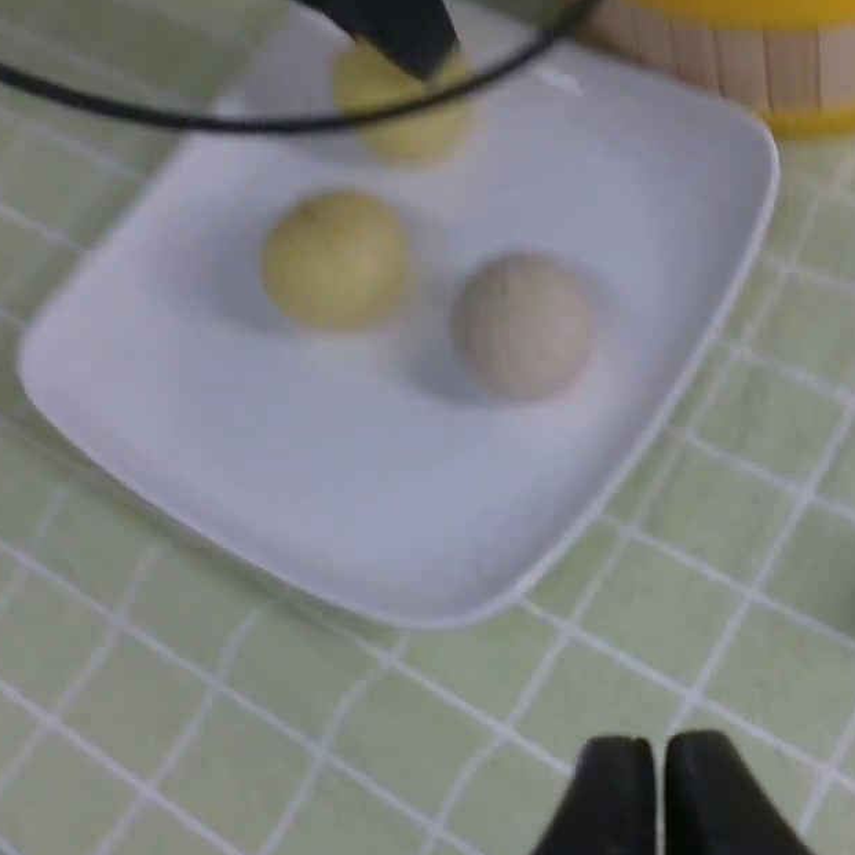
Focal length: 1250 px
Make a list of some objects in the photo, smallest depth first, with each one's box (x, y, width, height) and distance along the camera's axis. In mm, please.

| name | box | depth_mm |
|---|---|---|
| beige round object | [453, 253, 140, 148] | 427 |
| white plastic tray | [19, 10, 759, 618] | 452 |
| yellow round object | [260, 190, 149, 142] | 454 |

